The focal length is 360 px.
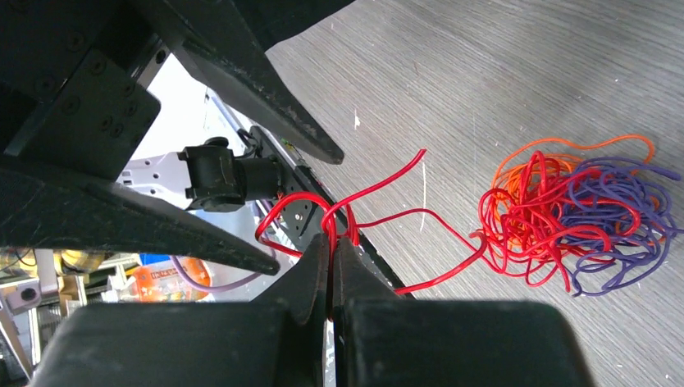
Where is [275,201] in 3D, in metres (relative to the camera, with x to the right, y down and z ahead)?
(-0.101, 0.012, 0.544)

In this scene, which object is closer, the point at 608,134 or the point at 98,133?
the point at 98,133

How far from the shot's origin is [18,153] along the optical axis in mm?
95

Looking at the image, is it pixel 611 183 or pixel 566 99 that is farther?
pixel 566 99

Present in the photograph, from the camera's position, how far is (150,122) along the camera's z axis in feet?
0.475

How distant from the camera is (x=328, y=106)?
448 mm

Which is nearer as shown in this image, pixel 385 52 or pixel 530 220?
pixel 530 220

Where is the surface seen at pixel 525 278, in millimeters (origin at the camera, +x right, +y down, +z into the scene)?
(147, 68, 283)

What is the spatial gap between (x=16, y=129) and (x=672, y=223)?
0.313 meters

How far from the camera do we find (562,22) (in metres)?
0.247

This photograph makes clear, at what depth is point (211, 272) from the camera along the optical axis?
1.880 ft

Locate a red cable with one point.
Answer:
(378,187)

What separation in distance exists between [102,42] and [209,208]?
1.183 ft

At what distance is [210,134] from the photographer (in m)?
0.734

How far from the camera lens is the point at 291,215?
1.715 feet

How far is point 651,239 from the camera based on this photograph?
0.208 m

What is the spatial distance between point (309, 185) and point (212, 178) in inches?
5.02

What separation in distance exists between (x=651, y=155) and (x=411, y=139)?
0.607 feet
